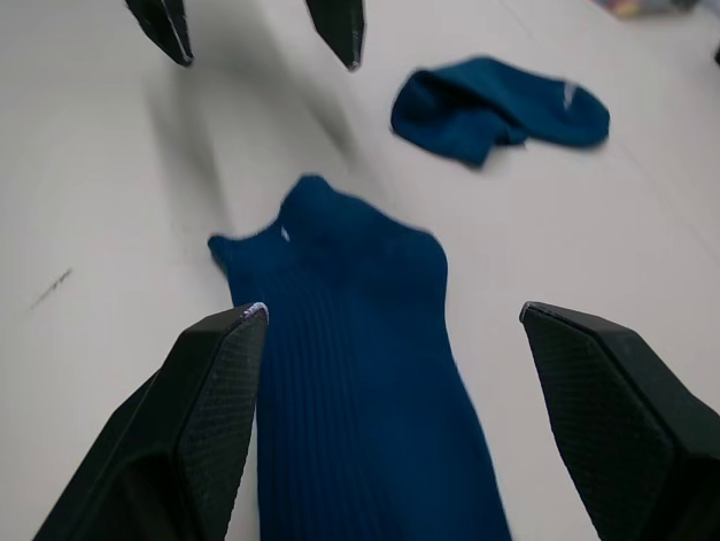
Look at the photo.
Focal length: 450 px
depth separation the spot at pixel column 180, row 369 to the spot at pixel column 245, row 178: 16.1 centimeters
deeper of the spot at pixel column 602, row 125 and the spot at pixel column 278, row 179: the spot at pixel column 602, row 125
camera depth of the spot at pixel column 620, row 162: 33.7 centimeters
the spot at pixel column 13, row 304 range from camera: 16.7 centimeters
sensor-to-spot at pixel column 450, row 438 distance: 16.1 centimeters
